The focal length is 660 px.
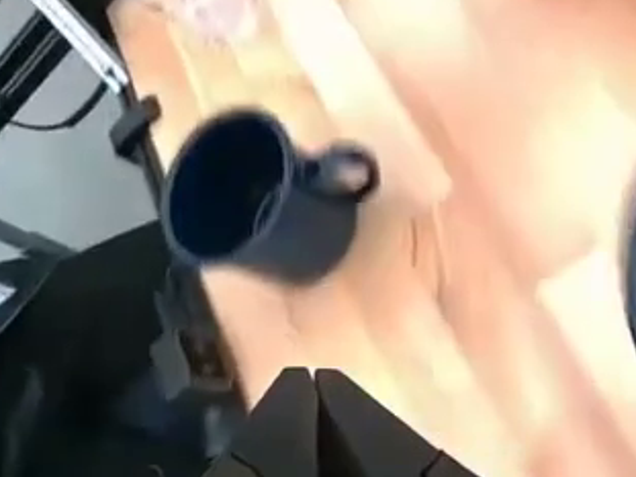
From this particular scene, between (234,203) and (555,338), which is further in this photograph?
(234,203)

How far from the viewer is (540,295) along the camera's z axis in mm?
364

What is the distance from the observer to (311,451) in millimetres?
74

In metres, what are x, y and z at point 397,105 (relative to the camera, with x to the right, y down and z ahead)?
(0.051, -0.087, 0.451)

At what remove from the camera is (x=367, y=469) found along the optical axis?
7.3 centimetres

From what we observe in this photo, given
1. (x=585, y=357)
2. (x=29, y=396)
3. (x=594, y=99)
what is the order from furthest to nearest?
1. (x=29, y=396)
2. (x=594, y=99)
3. (x=585, y=357)

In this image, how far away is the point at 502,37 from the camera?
42.3cm

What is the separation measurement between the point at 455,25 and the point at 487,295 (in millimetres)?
181

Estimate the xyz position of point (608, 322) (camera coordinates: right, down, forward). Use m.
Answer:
(0.144, 0.043, 0.342)

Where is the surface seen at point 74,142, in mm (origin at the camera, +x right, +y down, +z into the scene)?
(-773, -304, 2067)

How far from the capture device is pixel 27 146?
2.220 m

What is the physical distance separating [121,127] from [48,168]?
1.671 m

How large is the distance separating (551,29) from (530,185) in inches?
3.74

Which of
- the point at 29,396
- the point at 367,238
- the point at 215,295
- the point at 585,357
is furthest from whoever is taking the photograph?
the point at 29,396

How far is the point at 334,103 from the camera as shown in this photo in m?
0.481

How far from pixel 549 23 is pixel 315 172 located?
6.39 inches

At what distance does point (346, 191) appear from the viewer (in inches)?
16.30

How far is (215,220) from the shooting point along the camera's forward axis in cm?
44.9

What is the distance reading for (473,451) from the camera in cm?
35.8

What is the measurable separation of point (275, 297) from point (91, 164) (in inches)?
66.29

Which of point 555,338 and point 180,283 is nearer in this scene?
point 555,338

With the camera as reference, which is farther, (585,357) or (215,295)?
(215,295)

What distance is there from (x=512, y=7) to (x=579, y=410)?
0.243 meters
